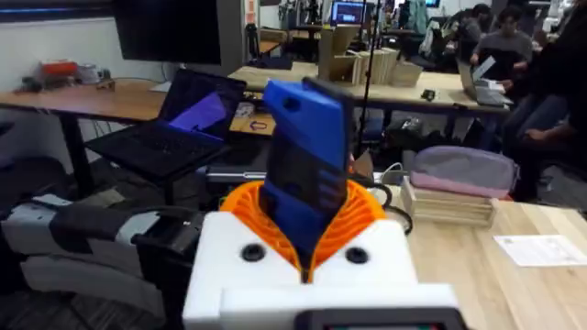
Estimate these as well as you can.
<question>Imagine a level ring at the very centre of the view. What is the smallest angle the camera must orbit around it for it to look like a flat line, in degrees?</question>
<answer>about 27 deg</answer>
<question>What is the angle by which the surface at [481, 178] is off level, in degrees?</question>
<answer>about 73 deg</answer>
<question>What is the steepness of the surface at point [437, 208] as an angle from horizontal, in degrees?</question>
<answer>about 90 deg</answer>
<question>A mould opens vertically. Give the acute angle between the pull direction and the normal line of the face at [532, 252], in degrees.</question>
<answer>about 1 deg</answer>
